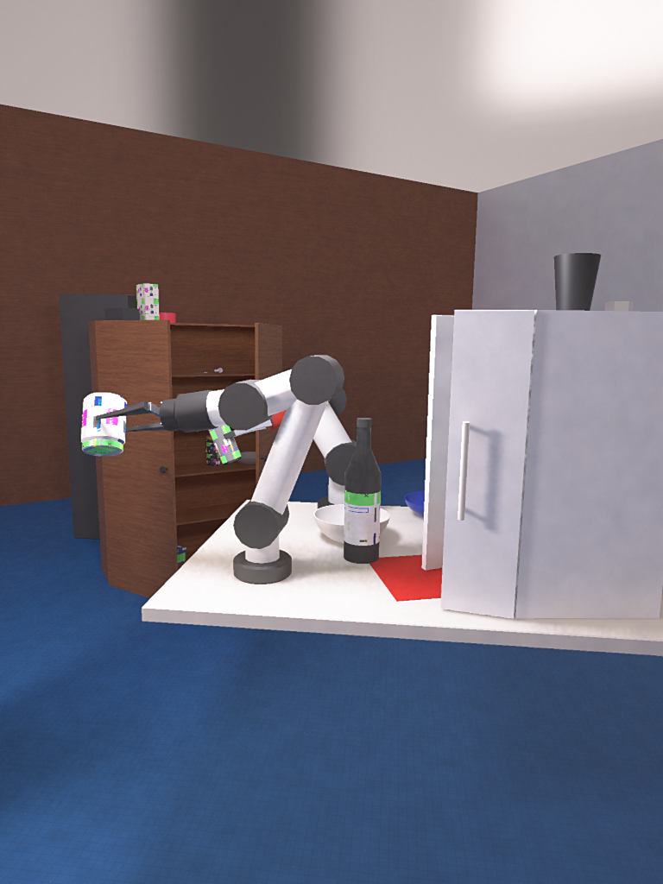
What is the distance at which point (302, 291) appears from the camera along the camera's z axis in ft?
15.752

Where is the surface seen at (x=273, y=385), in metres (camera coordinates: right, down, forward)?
(-0.106, -0.103, 1.083)

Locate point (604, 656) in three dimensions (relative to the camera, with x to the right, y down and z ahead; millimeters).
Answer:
(980, 769, 2125)

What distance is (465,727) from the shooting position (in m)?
1.722

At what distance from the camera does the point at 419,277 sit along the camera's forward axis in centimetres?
536.7

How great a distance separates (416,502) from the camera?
1.646 m

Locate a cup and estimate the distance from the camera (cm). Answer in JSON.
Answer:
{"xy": [575, 280], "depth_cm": 105.5}

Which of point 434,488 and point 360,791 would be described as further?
point 360,791

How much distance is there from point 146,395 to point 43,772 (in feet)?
4.430

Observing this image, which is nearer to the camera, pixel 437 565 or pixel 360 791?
pixel 437 565

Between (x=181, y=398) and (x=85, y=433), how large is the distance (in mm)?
205

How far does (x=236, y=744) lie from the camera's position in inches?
64.40

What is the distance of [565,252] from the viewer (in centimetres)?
478.7

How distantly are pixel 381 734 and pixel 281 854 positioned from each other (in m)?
0.475

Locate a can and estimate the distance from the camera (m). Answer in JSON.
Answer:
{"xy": [224, 445], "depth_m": 1.530}

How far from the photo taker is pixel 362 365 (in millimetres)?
5196

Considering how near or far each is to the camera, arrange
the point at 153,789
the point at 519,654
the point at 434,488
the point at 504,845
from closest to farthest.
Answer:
the point at 434,488 → the point at 504,845 → the point at 153,789 → the point at 519,654

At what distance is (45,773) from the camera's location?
1.519 m

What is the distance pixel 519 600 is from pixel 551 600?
54 millimetres
